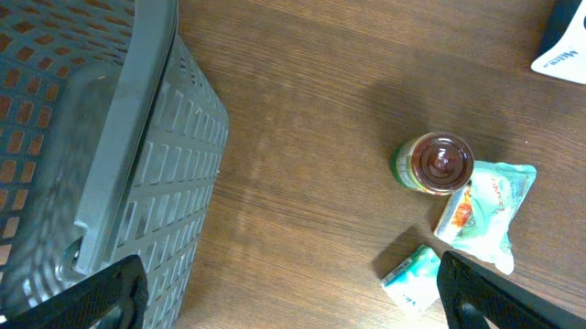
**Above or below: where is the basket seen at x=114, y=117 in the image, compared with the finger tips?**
Above.

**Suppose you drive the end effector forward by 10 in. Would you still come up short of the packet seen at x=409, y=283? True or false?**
False.

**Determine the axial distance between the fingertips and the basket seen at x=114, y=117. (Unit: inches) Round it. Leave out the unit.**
2

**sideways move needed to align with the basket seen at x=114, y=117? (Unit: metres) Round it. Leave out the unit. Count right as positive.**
-0.08

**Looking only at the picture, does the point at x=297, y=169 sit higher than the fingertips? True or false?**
True.

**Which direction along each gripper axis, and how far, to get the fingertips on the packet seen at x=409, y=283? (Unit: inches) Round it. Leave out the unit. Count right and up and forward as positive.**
[6, -8, 7]

